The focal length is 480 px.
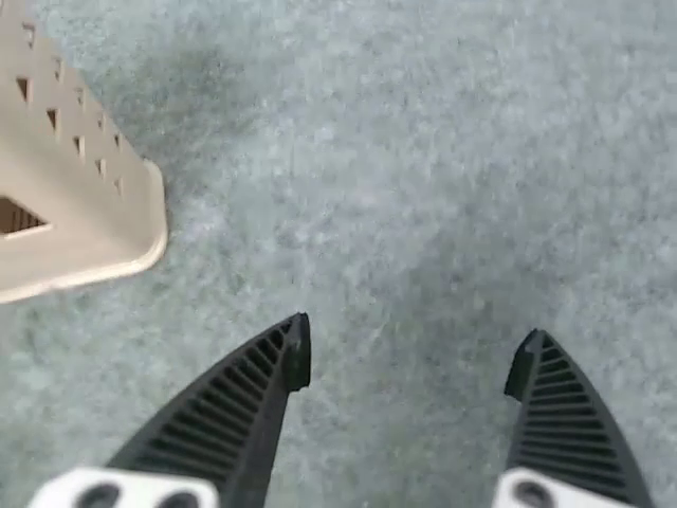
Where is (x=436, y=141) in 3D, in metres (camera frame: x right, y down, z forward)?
(0.056, -0.060, 0.256)

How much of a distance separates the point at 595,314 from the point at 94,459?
24.1cm

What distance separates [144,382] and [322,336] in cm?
9.1

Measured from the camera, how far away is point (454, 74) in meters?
0.27

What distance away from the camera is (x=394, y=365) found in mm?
222

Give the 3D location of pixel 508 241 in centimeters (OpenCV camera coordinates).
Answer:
(8.6, -0.6, 23.3)

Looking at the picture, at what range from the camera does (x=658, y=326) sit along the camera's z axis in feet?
0.69

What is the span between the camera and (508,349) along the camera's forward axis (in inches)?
8.53

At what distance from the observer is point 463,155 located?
0.25 m

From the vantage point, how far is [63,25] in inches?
13.38

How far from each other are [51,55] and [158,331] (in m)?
0.13

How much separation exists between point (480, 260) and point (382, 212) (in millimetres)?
54

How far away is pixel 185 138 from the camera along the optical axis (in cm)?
28.5

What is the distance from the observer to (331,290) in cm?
23.9

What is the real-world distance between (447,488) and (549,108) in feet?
0.63

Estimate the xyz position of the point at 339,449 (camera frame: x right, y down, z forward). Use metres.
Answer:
(0.003, 0.087, 0.215)

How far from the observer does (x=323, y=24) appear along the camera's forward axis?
0.975ft

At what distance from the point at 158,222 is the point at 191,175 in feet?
0.11

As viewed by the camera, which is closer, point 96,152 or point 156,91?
point 96,152
